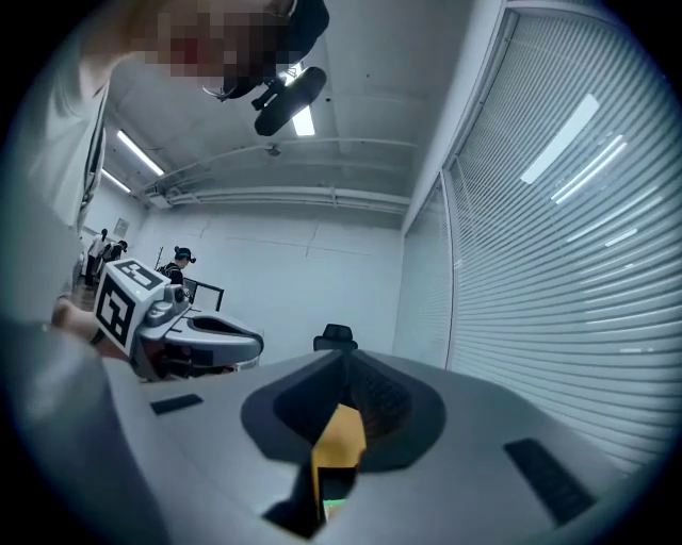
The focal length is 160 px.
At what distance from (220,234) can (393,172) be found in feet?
10.933

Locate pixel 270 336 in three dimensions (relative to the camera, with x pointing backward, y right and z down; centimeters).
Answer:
(-203.9, -104.9, 94.4)

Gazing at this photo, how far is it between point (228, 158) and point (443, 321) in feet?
13.698

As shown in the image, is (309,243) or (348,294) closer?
(348,294)

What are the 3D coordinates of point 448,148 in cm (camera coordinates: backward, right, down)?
(-82.0, 69.7, -82.2)

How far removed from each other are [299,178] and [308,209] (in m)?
0.587

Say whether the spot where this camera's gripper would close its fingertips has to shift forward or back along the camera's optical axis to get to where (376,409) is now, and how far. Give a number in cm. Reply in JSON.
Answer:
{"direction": "back", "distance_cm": 3.3}

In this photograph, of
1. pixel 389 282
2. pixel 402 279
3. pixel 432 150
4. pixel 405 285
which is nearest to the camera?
pixel 432 150

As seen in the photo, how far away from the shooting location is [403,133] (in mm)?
1732

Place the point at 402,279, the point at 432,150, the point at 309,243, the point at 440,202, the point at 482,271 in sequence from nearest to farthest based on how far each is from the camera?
the point at 482,271 < the point at 440,202 < the point at 432,150 < the point at 402,279 < the point at 309,243

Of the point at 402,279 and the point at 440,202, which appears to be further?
the point at 402,279

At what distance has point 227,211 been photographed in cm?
279.4

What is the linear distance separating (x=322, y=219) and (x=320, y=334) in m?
1.762

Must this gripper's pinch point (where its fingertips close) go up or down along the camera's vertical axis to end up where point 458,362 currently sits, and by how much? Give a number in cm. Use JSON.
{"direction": "down", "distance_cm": 36.5}

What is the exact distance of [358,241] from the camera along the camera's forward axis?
7.818ft

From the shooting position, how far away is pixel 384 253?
7.487 ft

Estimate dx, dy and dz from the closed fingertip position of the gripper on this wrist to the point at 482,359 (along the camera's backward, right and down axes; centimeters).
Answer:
(-33.7, 51.8, 28.1)

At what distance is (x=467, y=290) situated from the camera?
2.112 feet

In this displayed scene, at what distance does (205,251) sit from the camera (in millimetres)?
2542

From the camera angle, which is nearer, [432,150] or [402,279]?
[432,150]

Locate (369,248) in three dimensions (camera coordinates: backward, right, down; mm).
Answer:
(-2330, 357, -313)

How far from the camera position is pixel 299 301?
7.087ft

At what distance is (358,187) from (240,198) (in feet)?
6.536

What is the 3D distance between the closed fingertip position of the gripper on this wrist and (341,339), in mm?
1887

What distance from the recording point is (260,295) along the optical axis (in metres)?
2.227

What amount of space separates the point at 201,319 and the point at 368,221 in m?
2.534

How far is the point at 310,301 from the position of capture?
2.149 metres
